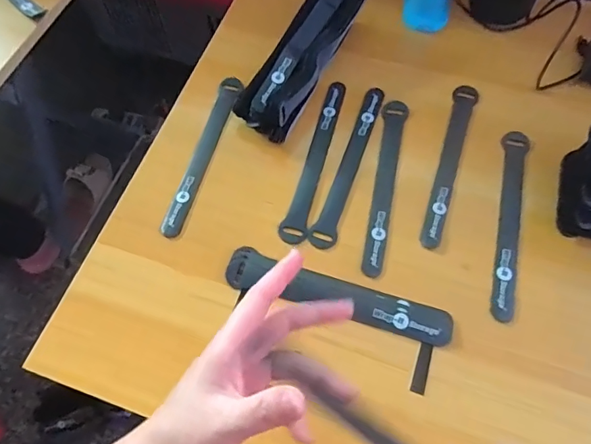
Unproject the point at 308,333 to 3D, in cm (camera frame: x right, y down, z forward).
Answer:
(1.2, 9.7, 39.9)

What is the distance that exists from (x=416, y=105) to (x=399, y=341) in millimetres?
268

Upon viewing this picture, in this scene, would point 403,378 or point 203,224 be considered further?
point 203,224

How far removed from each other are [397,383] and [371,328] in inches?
1.92

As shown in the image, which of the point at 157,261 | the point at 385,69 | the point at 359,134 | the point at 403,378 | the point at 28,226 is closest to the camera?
the point at 403,378

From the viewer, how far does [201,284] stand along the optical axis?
1.441 ft

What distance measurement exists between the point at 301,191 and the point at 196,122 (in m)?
0.144

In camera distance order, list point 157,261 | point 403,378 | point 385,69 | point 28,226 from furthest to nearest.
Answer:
1. point 28,226
2. point 385,69
3. point 157,261
4. point 403,378

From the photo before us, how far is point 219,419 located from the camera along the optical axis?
9.51 inches

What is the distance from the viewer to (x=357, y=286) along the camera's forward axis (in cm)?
41.1

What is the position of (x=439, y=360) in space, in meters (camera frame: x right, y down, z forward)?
(0.119, 0.114, 0.377)

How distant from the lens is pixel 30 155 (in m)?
0.973

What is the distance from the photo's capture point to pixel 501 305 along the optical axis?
0.397 meters

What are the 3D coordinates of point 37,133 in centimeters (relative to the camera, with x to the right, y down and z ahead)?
(-55.2, -19.0, 97.5)

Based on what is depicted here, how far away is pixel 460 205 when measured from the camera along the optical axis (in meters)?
0.447

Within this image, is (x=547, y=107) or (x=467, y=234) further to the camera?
(x=547, y=107)

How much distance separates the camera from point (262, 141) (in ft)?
1.693

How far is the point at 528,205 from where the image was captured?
0.445m

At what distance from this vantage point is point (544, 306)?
40.3 centimetres

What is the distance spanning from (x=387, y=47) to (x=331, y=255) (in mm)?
290

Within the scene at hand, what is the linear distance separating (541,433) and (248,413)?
0.260 metres

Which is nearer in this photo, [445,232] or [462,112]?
[445,232]

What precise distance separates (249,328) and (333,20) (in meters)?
0.387
